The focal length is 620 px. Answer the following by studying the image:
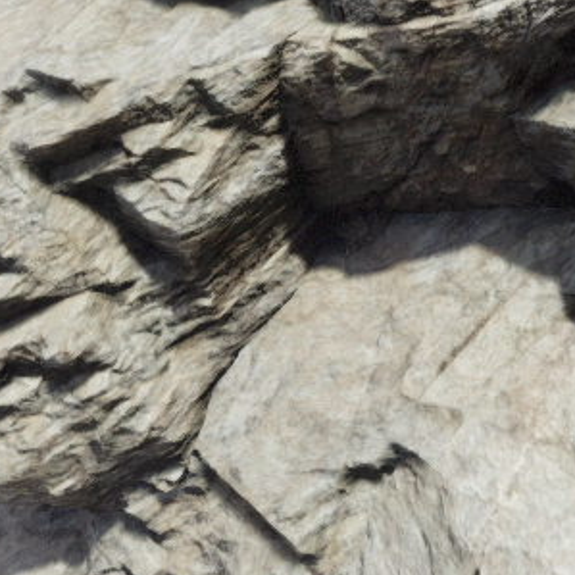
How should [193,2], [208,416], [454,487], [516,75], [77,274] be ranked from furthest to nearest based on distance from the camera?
[208,416]
[77,274]
[193,2]
[454,487]
[516,75]

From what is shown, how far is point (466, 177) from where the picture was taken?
5.36m

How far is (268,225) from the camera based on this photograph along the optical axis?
234 inches

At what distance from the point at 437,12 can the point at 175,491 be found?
5.29 metres

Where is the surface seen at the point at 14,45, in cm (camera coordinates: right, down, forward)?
(-242, -222, 569)

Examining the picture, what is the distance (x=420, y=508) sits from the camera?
5.25 meters

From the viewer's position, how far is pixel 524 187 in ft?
17.3

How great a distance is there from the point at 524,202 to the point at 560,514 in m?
2.59

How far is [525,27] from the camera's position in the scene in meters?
3.98

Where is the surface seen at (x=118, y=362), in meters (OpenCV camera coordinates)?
(-1.45, 0.61, 5.96)

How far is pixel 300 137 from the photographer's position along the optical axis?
5407 mm

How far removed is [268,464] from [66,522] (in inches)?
128

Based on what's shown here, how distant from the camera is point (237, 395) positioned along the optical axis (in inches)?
253

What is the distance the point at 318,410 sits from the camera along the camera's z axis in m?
5.88

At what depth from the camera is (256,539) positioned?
6302 mm

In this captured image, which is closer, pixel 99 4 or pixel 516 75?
pixel 516 75

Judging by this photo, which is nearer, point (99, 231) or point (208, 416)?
point (99, 231)

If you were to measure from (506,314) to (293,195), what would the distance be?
2262 millimetres

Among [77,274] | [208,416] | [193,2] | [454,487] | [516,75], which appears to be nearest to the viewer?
[516,75]

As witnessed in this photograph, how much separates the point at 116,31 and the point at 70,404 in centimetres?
336

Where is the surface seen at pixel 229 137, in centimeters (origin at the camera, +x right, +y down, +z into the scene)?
(-46, -129, 519)

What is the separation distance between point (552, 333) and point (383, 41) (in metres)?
2.83

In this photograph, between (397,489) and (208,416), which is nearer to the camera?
(397,489)
